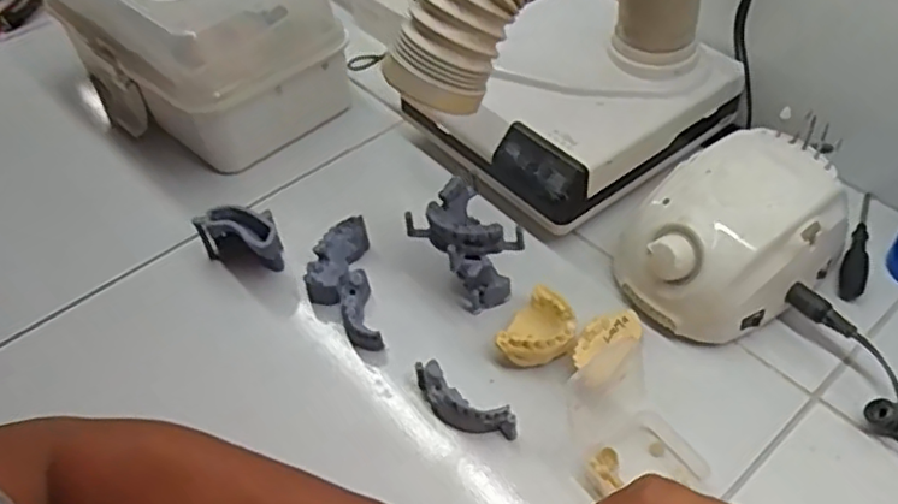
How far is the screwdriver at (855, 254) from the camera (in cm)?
55.3
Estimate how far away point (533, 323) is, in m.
0.482
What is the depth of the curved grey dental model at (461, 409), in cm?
46.6
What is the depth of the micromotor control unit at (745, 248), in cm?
50.5
